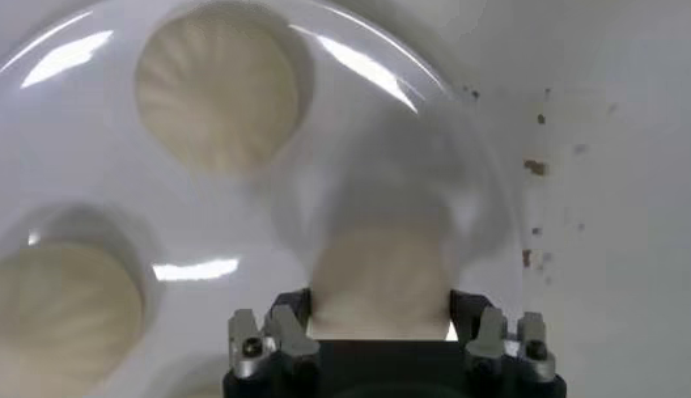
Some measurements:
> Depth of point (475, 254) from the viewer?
around 0.256 m
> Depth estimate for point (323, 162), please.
around 0.251 m
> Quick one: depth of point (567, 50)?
around 0.255 m
